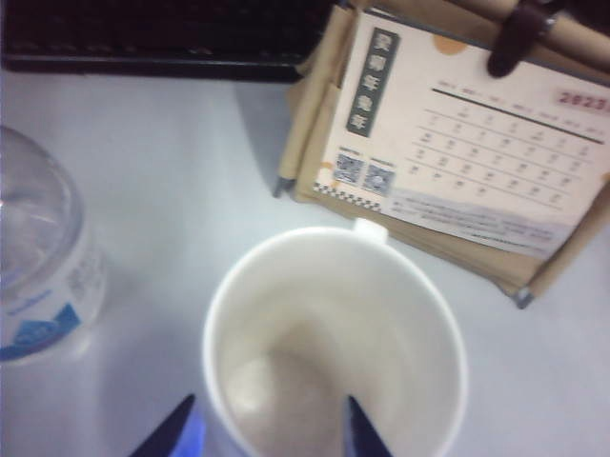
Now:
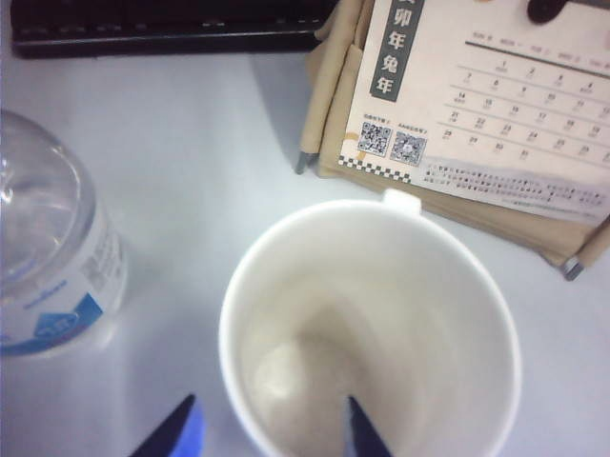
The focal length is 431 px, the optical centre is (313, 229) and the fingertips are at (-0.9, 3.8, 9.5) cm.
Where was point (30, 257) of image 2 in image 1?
[16, 266]
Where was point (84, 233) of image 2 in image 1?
[70, 246]
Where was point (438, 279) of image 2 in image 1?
[400, 302]
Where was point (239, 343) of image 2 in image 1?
[219, 356]
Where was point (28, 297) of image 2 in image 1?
[13, 304]
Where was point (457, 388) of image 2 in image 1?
[412, 400]
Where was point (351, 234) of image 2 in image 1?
[325, 258]
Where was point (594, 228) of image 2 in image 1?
[543, 262]
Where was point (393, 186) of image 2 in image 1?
[363, 213]
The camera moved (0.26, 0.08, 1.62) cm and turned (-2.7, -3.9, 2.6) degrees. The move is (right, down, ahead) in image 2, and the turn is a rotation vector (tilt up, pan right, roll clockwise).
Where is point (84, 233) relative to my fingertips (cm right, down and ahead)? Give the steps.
Match in image 1: (70, 246)
Lens distortion: small
Corrected for the turn = (70, 246) rotated by (2.7, 3.9, -2.6) degrees = (108, 235)
Disparity in x = 108 - 84 = 24 px
Pixels from centre = 108 - 313 = -205 px
Depth = (focal length * move right - pixels from centre * move ahead) / disparity = (431 * 0.26 - (-205) * 1.62) / 24 = (112.06 - (-332.1)) / 24 = 444.16 / 24 = 18.5 cm
Right of the camera = (x - centre x) * depth / focal length = (84 - 313) * 18.5 / 431 = -9.8 cm
Down from the camera = (y - centre y) * depth / focal length = (233 - 229) * 18.5 / 431 = 0.2 cm
From the fingertips = (right, down, depth) - fingertips = (-9.8, 0.2, 18.5) - (-0.9, 3.8, 9.5) = (-8.9, -3.6, 9.0) cm
Between the fingers? no
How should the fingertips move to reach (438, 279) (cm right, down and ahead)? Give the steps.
Match in image 1: (400, 302)
Lens distortion: small
Corrected for the turn = (400, 302) rotated by (2.7, 3.9, -2.6) degrees = (433, 278)
Disparity in x = 433 - 438 = -5 px, too small to triangulate
Depth by eye ~ 14.5 cm
Right of the camera = (x - centre x) * depth / focal length = (438 - 313) * 14.5 / 431 = 4.2 cm
Down from the camera = (y - centre y) * depth / focal length = (279 - 229) * 14.5 / 431 = 1.7 cm
From the fingertips = (right, down, depth) - fingertips = (4.2, 1.7, 14.5) - (-0.9, 3.8, 9.5) = (5.1, -2.1, 5.0) cm
Between the fingers? no
